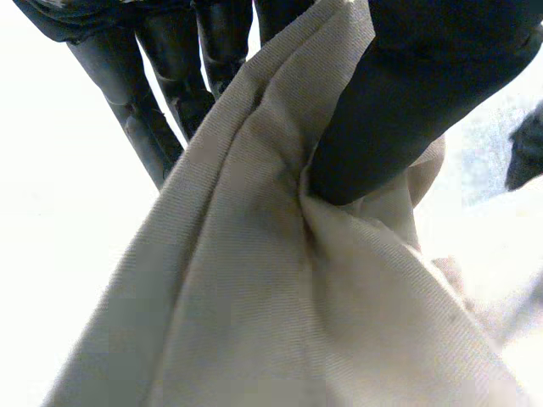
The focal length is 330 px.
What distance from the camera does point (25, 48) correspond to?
62.7cm

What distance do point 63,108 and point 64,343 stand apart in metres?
0.462

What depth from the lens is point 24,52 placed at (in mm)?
626

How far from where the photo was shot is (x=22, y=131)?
622mm

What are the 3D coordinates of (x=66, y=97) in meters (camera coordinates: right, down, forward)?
(-0.407, -0.217, 0.653)

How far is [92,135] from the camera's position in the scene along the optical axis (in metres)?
0.672

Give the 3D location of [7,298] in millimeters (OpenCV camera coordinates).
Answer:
(-489, 171, 609)

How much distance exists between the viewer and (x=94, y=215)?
0.671 m

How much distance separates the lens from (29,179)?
62.6cm

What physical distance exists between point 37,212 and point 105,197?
12.1 cm

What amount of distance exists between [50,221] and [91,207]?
2.97 inches

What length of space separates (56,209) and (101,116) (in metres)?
0.205

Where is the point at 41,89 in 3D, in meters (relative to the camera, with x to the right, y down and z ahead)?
(-0.444, -0.226, 0.636)

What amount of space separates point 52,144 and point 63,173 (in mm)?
59

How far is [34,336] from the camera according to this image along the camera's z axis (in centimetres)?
62.5

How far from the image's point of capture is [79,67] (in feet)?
2.174

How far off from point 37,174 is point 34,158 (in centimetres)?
2.9

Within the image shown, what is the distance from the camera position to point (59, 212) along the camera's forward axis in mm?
646
